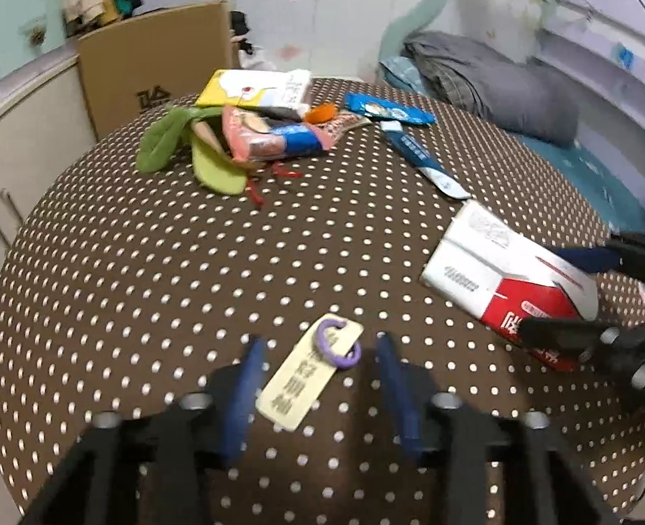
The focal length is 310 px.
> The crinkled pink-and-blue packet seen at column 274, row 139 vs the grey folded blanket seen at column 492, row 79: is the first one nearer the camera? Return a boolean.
true
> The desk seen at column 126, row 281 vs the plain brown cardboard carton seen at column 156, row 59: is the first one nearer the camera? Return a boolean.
true
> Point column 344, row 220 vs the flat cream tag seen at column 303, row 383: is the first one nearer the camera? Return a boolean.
false
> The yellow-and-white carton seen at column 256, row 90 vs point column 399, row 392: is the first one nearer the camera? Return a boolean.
false
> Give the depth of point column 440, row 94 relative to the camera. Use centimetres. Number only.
111
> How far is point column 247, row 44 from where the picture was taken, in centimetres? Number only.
108
